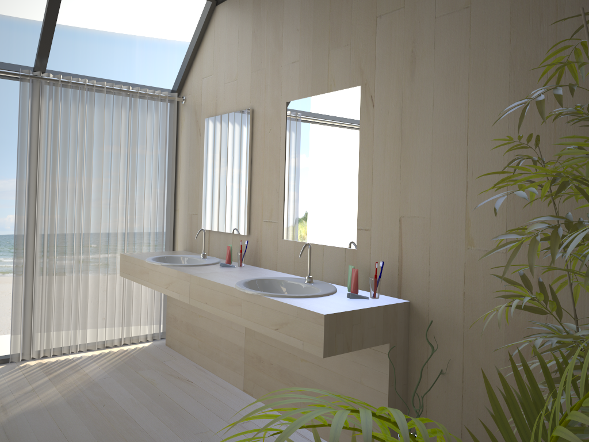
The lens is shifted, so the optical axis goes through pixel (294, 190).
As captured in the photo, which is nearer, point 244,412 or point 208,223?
point 244,412

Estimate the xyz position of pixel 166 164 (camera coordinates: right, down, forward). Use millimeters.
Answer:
(-1084, -216, 4314)

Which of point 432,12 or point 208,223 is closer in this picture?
point 432,12

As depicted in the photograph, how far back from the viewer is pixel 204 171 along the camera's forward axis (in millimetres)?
3990

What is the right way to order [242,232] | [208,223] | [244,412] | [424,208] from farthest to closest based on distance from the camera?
[208,223] → [242,232] → [244,412] → [424,208]

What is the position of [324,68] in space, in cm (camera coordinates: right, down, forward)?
(17, -70, 292)

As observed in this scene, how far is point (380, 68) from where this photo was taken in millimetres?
2580

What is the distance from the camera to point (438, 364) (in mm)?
2252

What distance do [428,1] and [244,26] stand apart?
1634mm

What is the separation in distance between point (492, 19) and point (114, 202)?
3.06 m

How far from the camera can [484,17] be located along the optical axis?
213cm

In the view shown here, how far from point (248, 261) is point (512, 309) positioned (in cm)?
238

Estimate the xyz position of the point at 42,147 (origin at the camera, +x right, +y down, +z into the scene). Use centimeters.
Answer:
(-183, -32, 371)

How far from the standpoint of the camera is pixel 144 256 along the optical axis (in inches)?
149

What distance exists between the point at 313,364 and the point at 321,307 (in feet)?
2.18

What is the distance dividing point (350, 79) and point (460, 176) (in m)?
0.88

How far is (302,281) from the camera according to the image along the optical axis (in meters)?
2.79

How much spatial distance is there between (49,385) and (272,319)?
1.86m

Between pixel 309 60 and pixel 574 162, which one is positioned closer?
pixel 574 162

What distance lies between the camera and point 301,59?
309 cm

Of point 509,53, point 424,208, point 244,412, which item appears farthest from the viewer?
point 244,412

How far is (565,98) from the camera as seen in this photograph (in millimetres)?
1854

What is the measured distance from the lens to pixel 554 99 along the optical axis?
6.19ft
